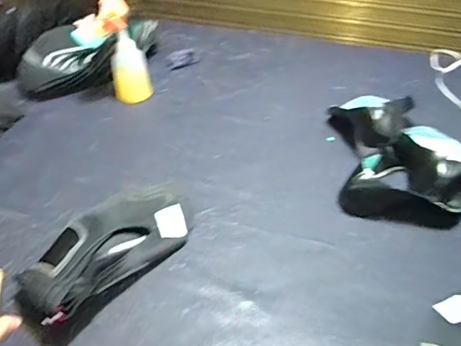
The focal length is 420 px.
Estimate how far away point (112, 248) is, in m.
0.54
